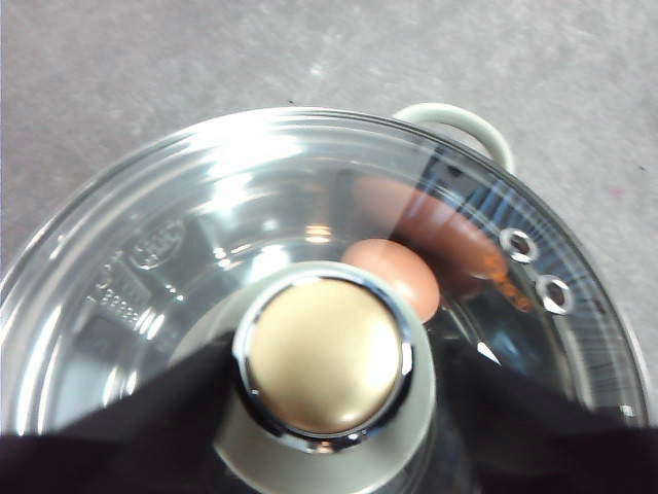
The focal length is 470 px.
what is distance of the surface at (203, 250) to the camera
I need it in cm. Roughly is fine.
23
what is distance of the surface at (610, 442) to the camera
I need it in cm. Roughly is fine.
6
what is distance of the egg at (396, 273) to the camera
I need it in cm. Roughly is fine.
25
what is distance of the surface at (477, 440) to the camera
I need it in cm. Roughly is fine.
11
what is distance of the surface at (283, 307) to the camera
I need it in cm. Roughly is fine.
12
